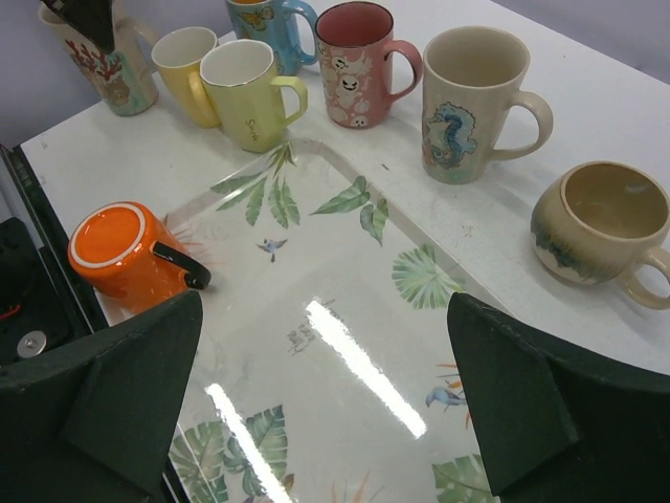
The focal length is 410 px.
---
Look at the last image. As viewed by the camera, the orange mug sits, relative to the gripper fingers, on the left.
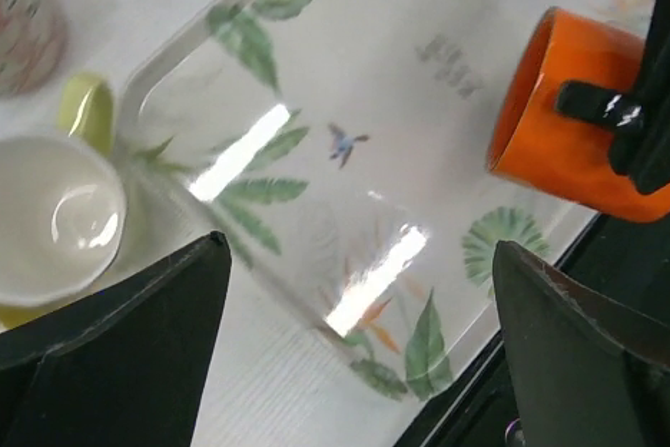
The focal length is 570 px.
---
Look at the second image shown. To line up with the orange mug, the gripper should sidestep right.
